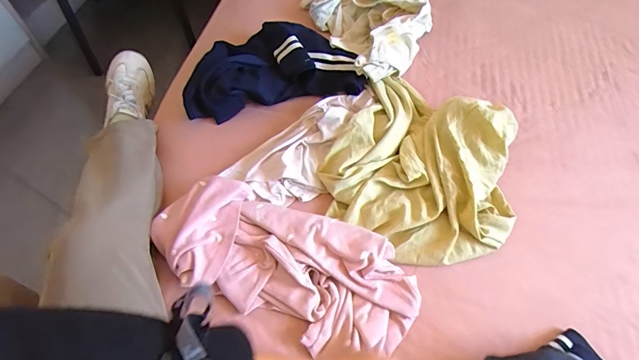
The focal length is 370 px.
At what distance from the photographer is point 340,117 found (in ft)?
2.082

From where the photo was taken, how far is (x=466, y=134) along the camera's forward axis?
2.006ft

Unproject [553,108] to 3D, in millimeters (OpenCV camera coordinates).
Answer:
(466, -142, 734)

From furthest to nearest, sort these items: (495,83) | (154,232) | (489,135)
(495,83) > (489,135) > (154,232)

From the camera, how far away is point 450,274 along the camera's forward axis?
0.556 meters

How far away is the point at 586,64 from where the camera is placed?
2.631ft

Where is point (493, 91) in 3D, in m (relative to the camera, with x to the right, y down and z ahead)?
(0.358, -0.184, 0.757)

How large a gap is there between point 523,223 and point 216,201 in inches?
19.07

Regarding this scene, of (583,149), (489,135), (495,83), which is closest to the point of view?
(489,135)

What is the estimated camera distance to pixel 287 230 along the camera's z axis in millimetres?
549

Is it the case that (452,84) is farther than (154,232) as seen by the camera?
Yes

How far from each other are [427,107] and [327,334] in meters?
0.455

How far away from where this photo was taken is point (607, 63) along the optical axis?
0.808 meters

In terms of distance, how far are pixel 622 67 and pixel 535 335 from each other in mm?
643

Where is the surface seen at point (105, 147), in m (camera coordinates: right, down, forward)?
(-0.378, -0.057, 0.634)

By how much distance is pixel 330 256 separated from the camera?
1.738 ft

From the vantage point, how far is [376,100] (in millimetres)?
682

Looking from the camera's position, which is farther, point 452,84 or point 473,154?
point 452,84

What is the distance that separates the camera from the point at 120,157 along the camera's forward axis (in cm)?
60.3

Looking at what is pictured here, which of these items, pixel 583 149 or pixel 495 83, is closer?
pixel 583 149

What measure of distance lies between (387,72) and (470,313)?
0.441 meters

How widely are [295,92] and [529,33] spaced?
578 millimetres

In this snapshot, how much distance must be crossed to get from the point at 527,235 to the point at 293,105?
0.464 metres
